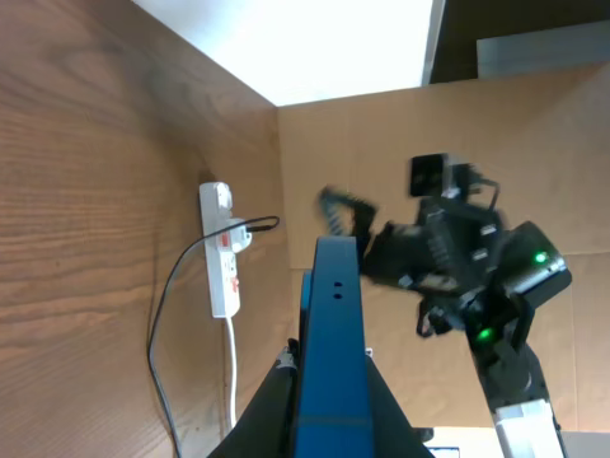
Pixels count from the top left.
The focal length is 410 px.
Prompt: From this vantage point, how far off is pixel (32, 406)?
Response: 0.337 metres

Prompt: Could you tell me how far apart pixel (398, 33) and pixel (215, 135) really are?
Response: 0.338 metres

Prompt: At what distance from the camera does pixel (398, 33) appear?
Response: 0.640 metres

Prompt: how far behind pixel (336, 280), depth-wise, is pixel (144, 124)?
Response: 0.414 metres

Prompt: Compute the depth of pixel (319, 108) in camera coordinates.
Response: 1.020 metres

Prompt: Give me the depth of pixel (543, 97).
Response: 0.857 metres

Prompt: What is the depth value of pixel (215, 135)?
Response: 0.701 metres

